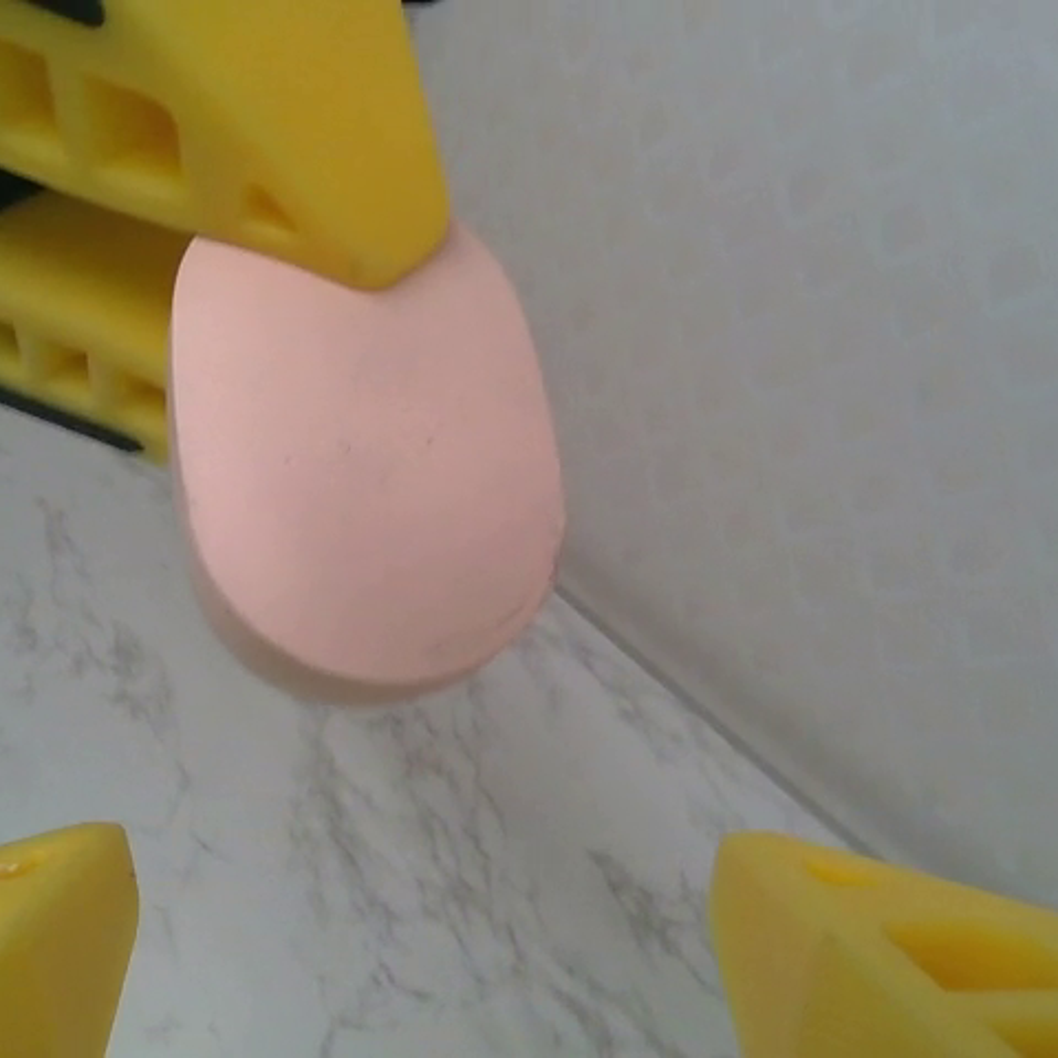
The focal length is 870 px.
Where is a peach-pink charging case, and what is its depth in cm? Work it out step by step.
Location: (366, 468)
Edges: (358, 292), (378, 695)
Apparent span = √((378 − 358)² + (695 − 292)²) = 403 px
True span ≈ 4.2 cm
Distance from the camera = focal length × true span / apparent span = 870 × 4.2 / 403 = 9.1 cm
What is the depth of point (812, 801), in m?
0.59
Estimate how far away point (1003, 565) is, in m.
0.49
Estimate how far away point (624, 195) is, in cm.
63.0
